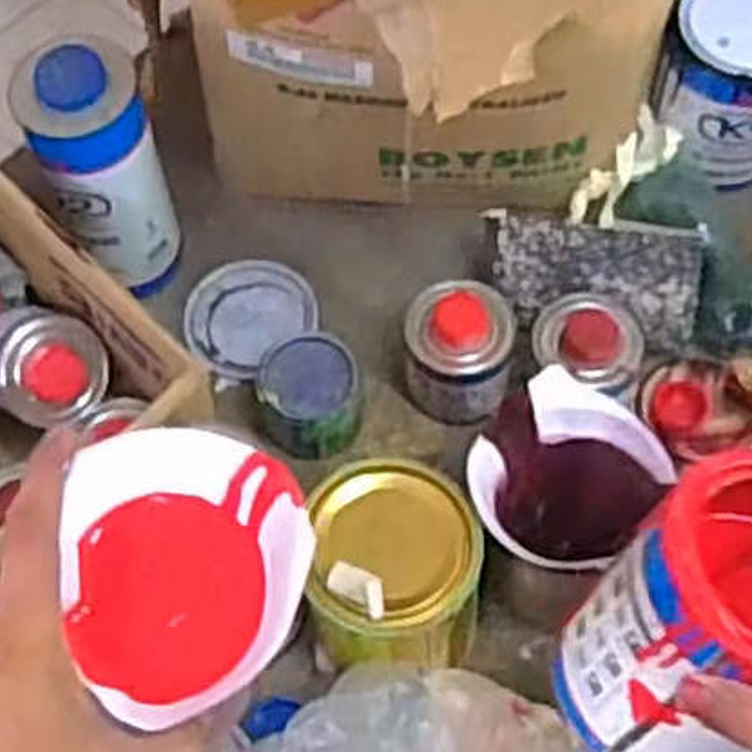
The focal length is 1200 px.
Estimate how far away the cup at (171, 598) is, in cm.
48.3
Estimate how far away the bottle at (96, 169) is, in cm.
83.9
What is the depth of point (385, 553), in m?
0.660
